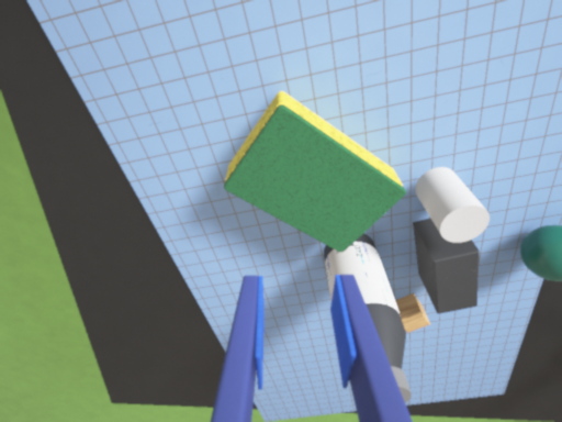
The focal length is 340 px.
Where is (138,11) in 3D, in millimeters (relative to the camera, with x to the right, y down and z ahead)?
(-87, -122, 208)

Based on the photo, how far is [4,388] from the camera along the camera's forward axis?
187.5cm

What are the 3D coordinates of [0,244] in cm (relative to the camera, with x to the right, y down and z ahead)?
(-104.5, 12.5, 126.2)

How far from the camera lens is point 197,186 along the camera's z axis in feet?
0.925

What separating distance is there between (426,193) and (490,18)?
121 mm

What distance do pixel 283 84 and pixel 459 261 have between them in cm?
19.0

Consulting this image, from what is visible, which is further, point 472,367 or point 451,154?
point 472,367

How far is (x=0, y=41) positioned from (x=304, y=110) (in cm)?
20.1

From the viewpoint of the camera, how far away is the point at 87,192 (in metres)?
0.286

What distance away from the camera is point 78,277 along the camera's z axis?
13.59 inches

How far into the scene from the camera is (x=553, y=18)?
213mm

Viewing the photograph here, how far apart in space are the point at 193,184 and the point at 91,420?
8.293 feet

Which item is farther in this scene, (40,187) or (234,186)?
(40,187)

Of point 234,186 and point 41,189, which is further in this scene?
point 41,189

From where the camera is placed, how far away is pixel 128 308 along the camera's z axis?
375 mm

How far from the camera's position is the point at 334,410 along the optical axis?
1.718 feet

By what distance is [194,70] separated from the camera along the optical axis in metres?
0.228
